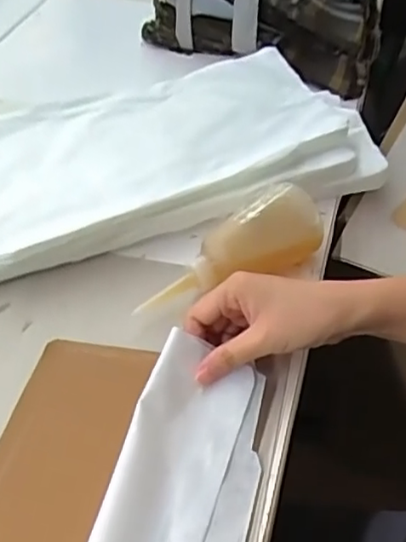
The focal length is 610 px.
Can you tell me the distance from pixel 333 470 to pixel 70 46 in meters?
0.681

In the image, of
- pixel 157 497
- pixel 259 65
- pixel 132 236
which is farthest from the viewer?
pixel 259 65

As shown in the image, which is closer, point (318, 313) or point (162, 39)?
point (318, 313)

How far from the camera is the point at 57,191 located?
594 mm

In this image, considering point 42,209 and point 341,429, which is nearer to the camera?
point 42,209

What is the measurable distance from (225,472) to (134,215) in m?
0.238

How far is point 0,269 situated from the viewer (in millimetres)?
522

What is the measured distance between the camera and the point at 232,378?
0.439m

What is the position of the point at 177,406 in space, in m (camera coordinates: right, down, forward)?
(-0.018, 0.095, 0.421)

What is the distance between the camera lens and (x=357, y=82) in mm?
733

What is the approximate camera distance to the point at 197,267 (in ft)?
1.657

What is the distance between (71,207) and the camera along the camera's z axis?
0.599 meters

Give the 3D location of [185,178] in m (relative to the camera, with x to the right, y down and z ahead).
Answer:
(-0.014, -0.081, 0.579)

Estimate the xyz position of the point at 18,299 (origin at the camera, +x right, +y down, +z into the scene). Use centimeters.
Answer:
(-15.3, 2.7, 52.6)

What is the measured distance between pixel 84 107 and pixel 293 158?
0.203 m

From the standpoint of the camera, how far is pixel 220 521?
0.388 m

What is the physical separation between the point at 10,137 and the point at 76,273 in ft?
0.482

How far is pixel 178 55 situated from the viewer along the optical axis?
0.804 m

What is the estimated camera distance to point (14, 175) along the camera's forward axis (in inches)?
23.37

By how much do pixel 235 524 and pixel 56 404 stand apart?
168mm

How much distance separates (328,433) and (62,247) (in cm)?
47.2

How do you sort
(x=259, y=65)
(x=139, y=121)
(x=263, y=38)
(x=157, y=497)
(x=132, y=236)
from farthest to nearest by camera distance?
(x=263, y=38), (x=259, y=65), (x=139, y=121), (x=132, y=236), (x=157, y=497)
